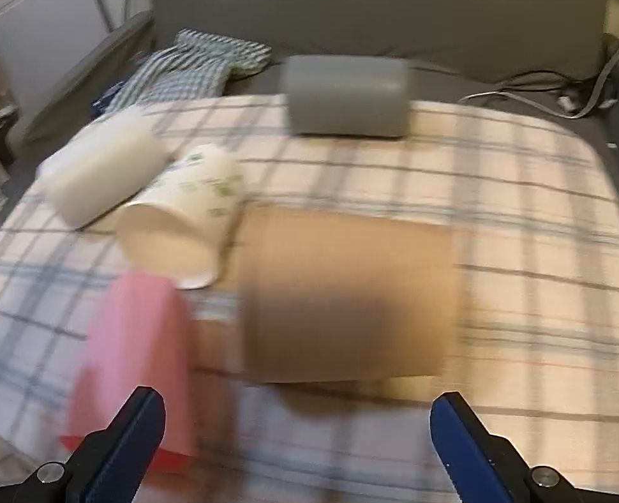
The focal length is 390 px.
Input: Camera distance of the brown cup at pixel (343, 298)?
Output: About 14.7 cm.
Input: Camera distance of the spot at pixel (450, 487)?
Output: About 15.4 cm.
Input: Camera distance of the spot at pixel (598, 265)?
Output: About 22.3 cm.
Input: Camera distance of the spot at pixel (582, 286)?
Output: About 21.5 cm.
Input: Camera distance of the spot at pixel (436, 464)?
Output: About 16.3 cm.
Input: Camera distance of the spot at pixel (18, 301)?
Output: About 26.0 cm.
